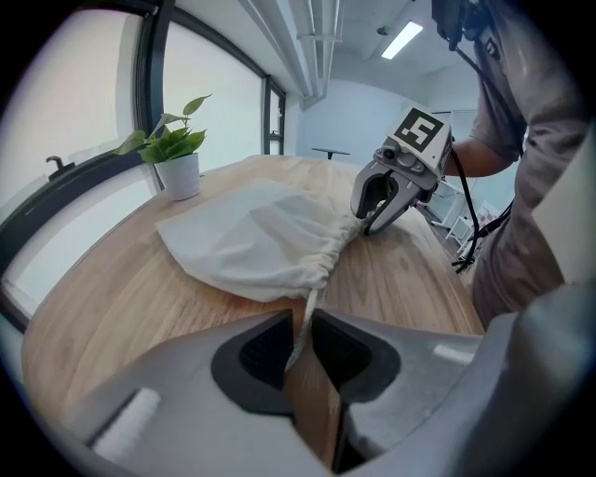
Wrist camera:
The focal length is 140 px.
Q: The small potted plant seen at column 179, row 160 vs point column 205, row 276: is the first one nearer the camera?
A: No.
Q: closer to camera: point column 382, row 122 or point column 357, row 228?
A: Point column 357, row 228.
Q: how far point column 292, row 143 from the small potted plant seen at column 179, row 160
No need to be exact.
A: 110 inches.
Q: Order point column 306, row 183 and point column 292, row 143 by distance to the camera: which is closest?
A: Point column 306, row 183.
